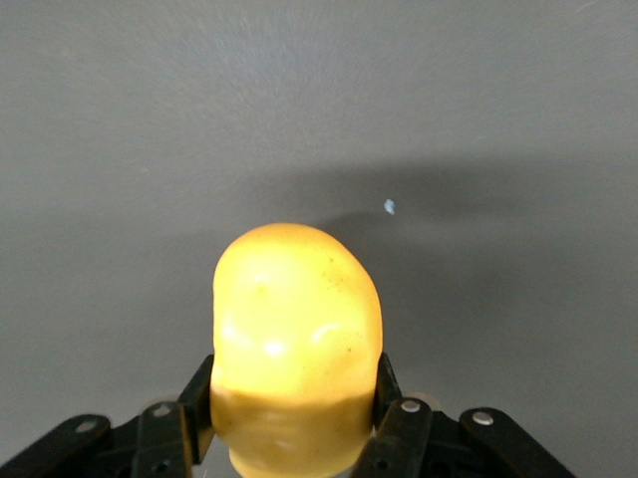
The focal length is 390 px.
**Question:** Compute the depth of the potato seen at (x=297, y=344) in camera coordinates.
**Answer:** 12.0 cm

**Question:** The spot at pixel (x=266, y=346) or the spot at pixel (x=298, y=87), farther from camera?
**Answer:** the spot at pixel (x=298, y=87)

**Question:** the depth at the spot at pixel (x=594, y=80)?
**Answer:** 17.7 cm

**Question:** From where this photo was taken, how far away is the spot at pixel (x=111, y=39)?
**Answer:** 17.8 cm

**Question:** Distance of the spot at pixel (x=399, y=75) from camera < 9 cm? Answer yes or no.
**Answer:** no

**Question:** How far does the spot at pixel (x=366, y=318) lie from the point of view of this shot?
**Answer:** 12.9 cm

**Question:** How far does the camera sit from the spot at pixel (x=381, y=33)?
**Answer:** 17.4 cm

